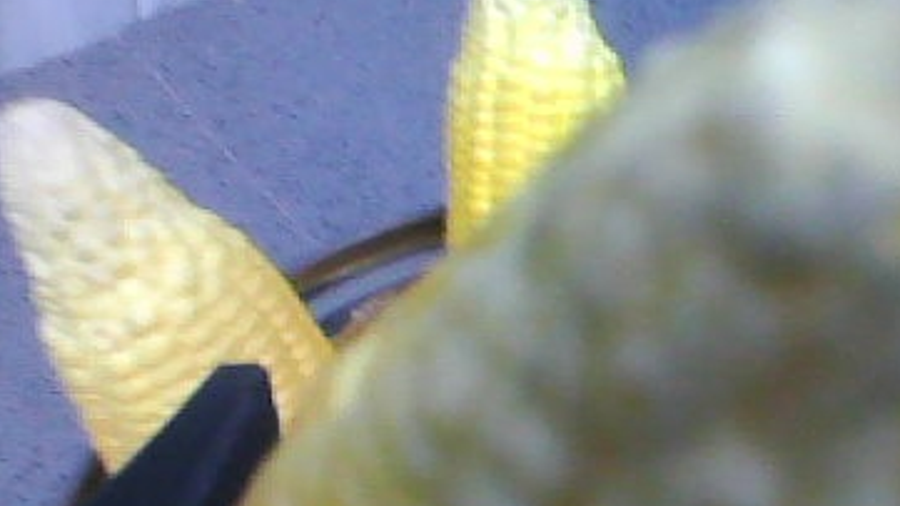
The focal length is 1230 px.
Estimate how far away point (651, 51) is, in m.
0.57
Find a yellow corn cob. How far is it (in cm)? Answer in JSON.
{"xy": [153, 292], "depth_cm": 19.3}
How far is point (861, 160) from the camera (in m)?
0.05
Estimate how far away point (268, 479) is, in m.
0.09
